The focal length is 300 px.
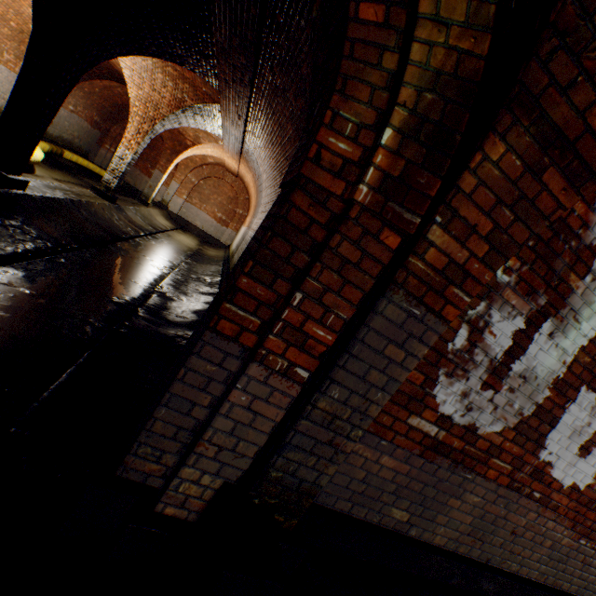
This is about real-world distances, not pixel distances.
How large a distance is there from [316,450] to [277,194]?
7.16 m

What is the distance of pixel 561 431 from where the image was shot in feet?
8.37

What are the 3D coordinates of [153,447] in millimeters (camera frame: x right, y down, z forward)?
(-894, 922, 1839)

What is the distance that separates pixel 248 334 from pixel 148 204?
1558 centimetres

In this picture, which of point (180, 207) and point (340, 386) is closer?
point (340, 386)

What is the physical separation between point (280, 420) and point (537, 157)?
202 centimetres

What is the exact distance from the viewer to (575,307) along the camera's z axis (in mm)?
2225

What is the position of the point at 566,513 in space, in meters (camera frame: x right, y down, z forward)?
(2.59, 2.08, 2.88)

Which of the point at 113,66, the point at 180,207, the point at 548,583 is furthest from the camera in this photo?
the point at 180,207

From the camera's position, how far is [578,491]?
2.83m

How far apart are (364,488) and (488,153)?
7.56ft

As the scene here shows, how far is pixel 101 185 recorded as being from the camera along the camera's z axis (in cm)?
1001

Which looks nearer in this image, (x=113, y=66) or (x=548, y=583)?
(x=548, y=583)

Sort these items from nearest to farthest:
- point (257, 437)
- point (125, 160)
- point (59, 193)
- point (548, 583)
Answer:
1. point (257, 437)
2. point (548, 583)
3. point (59, 193)
4. point (125, 160)

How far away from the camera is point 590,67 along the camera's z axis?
1.30m

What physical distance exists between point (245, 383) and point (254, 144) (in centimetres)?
986

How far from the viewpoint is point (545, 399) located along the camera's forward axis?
2.40 metres

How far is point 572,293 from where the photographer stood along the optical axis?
7.16 ft

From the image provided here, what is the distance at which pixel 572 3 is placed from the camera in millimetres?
1184

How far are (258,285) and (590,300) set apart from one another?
249cm

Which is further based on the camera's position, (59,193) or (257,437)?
(59,193)

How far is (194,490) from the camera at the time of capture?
179 cm

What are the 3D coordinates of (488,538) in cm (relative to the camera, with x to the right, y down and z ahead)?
(173, 219, 271)
